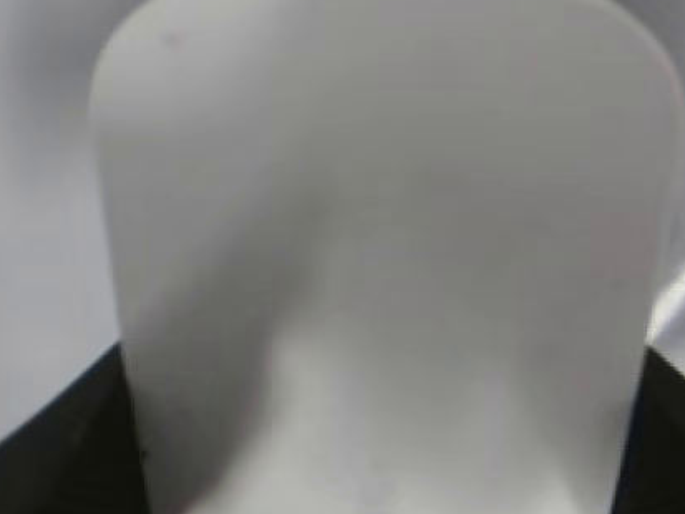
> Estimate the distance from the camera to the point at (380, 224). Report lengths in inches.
3.4 inches.
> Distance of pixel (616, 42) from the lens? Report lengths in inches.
3.0 inches.
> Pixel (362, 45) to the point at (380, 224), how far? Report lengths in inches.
0.8 inches.
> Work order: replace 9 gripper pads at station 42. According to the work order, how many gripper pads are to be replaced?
The work order calls for 9 gripper pads to be replaced.
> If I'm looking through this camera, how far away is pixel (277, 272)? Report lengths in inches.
3.6 inches.
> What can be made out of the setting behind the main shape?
The background is a blurry pale grey, too out of focus to identify.
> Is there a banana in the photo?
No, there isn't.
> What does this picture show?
It shows a blurry close-up of a smooth, pale grey shape with rounded upper corners, with dark areas at the lower left and lower right.
